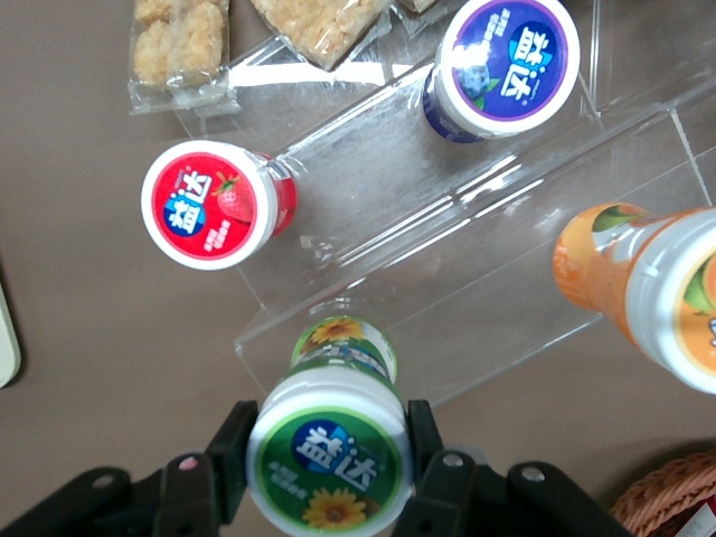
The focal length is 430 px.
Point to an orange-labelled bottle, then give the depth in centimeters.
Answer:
(643,293), 12.8 centimeters

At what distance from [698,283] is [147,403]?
0.41 m

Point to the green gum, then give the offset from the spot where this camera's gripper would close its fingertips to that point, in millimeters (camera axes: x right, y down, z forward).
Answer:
[328, 453], offset (-1, 1, -27)

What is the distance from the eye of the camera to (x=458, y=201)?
0.34 meters

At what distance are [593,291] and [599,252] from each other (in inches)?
0.61

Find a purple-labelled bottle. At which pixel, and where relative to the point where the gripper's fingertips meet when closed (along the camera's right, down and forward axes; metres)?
(506, 67), offset (0.065, -0.131, 0.011)

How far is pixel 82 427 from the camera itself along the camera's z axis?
1.288ft

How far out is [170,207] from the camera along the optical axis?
0.589ft

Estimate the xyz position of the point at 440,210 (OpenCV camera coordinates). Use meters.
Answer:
(0.061, -0.046, 0.343)

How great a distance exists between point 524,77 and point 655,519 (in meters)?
0.36

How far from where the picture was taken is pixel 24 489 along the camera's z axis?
406 millimetres

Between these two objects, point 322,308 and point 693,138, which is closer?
point 322,308

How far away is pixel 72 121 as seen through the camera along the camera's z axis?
34.2cm

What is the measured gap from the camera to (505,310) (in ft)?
0.68

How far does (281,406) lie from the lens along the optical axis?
0.13 m

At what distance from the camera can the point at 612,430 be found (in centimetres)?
37.6

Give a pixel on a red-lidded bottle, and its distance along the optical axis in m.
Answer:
(214, 204), 0.179 m

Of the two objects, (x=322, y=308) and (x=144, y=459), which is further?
(x=144, y=459)

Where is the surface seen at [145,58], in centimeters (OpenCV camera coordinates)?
(-14.9, -14.4, 29.3)

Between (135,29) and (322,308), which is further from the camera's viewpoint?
(135,29)

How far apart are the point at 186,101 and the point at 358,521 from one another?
27.8 centimetres
